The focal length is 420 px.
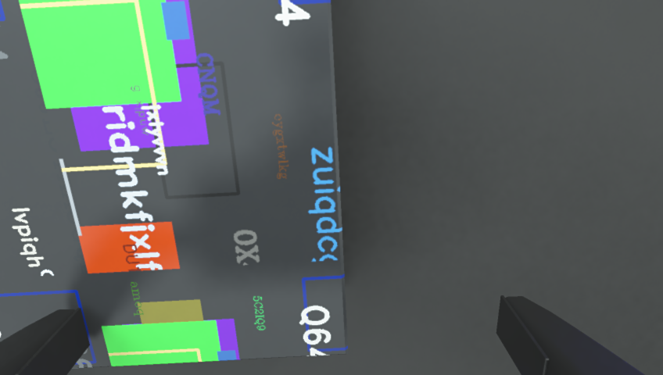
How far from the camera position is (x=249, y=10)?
0.090 metres

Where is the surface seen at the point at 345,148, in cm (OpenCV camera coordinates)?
(0.5, -1.2, 13.4)

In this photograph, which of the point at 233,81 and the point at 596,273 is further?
the point at 596,273

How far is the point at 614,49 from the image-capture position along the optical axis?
12.6 cm

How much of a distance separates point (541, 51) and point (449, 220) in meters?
0.058

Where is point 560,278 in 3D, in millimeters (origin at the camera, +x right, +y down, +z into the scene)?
(81, 32, 148)

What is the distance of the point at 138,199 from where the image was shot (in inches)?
4.02

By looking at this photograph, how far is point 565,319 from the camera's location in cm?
15.3

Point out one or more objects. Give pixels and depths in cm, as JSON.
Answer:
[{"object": "box", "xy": [172, 177], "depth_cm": 10.1}]

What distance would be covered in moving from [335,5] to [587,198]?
10.2 cm

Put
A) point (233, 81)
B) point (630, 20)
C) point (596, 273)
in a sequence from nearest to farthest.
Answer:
point (233, 81) < point (630, 20) < point (596, 273)

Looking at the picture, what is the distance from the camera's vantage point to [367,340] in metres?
0.155

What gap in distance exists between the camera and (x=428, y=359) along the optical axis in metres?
0.158

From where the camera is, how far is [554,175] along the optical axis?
0.449 feet

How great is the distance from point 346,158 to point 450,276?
0.184 ft

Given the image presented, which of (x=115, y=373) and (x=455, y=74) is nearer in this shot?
(x=455, y=74)

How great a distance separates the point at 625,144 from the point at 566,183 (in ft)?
0.069

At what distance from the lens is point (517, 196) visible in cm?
13.9
